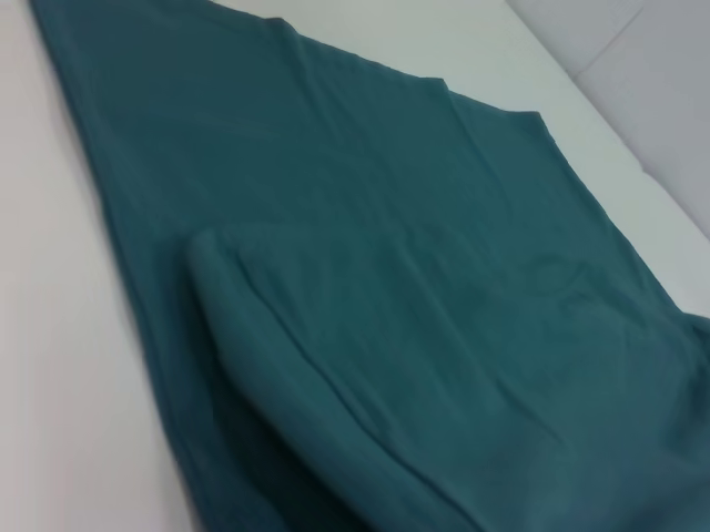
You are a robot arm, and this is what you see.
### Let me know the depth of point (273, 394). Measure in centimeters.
~26.2 centimeters

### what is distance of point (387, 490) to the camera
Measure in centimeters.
~26.2 centimeters

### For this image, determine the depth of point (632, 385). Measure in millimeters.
~453 millimeters

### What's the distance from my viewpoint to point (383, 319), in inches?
~13.5 inches

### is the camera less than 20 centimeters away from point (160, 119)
no

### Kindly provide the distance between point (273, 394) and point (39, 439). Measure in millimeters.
~85 millimeters

